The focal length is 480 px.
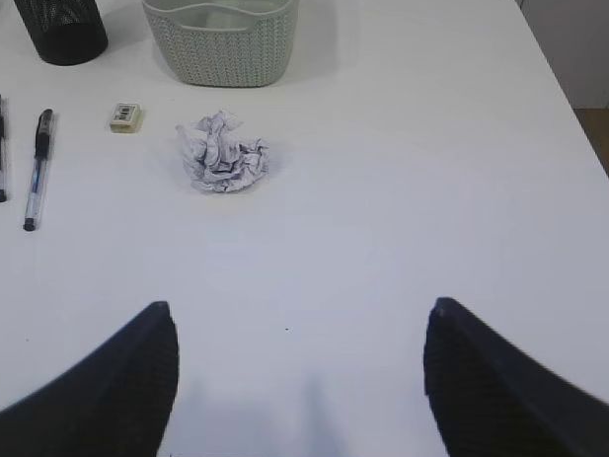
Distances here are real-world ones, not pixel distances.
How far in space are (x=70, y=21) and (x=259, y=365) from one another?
1.376 ft

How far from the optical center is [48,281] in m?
0.38

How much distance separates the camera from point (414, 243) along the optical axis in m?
0.40

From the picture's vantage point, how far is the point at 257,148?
427mm

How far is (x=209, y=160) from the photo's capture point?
1.331 feet

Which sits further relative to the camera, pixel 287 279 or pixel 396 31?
pixel 396 31

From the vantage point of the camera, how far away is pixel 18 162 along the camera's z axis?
0.46 meters

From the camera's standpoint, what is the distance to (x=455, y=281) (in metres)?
0.38

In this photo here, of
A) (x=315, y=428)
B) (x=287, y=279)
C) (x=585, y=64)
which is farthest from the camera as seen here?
(x=585, y=64)

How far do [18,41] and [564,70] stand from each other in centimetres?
138.6

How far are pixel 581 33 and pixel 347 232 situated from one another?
1.24m

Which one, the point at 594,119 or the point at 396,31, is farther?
the point at 594,119

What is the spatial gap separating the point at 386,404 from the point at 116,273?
0.738 ft

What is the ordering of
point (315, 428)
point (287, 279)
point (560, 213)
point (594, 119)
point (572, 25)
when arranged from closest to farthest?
point (315, 428), point (287, 279), point (560, 213), point (572, 25), point (594, 119)

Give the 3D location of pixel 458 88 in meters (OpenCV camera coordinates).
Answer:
(0.168, -0.153, 0.528)

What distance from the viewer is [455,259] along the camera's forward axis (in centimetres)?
39.4

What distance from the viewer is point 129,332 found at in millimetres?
99

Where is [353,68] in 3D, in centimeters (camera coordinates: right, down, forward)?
(5.6, -18.3, 54.8)

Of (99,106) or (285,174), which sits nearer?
(285,174)

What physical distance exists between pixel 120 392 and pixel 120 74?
52.3cm

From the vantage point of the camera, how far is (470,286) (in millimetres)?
379

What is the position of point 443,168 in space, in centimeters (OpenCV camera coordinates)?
(13.1, -5.7, 45.5)

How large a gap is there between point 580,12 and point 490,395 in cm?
146.1
